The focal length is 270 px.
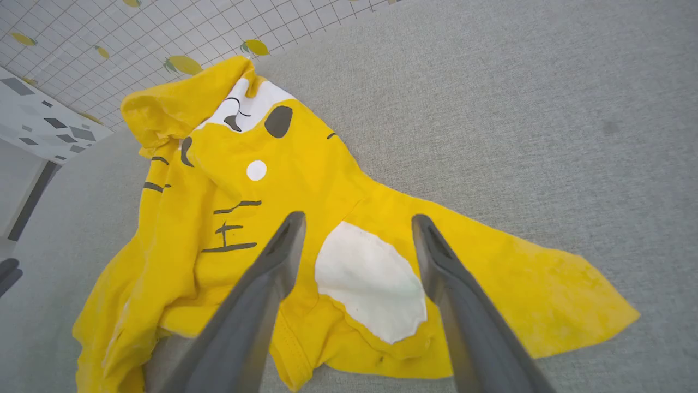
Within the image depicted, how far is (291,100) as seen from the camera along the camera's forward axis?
254 millimetres

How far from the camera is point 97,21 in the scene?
73.1 centimetres

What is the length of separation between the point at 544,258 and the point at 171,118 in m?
0.349

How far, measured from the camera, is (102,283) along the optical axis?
0.235m

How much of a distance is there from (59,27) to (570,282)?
126.1 centimetres

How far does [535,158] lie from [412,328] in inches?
4.93

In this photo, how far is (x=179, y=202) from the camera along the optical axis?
0.240 meters

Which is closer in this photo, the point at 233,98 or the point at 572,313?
the point at 572,313

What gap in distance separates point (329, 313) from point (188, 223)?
148 millimetres

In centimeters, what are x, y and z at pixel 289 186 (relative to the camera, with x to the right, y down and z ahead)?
(-4.7, -0.6, 20.8)

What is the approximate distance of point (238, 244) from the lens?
210 mm

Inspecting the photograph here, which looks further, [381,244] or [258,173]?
[258,173]

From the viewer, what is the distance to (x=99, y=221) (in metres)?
0.321

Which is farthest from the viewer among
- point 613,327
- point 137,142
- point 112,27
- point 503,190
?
point 112,27

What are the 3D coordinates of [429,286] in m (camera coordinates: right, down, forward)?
(0.026, 0.030, 0.087)

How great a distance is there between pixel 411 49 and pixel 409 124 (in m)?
0.091

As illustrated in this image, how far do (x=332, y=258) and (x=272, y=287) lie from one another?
69 millimetres

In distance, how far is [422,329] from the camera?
0.132 m

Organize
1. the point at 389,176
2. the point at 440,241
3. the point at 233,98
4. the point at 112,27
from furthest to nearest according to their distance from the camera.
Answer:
the point at 112,27, the point at 233,98, the point at 389,176, the point at 440,241

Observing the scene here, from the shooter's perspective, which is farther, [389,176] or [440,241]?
[389,176]

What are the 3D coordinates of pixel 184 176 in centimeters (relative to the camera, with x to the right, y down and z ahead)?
(-16.2, -1.9, 26.0)

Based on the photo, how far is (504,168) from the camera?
0.168 meters

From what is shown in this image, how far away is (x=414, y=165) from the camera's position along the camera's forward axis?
0.625 ft
